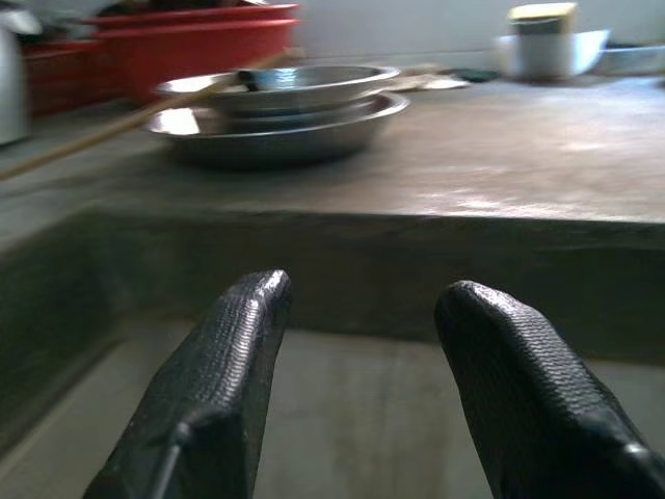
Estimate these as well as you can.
<question>Work out how far the spot at pixel column 387, row 241 is from the camera's viewpoint.
(a) 20.4 cm
(b) 44.9 cm</question>
<answer>a</answer>
<question>Distance of the spot at pixel column 376, row 201 from the lens?
(a) 38.4 cm
(b) 21.3 cm</question>
<answer>b</answer>
<question>What is the distance between the camera and the spot at pixel column 515, row 187?
(a) 10.5 cm
(b) 22.0 cm</question>
<answer>b</answer>
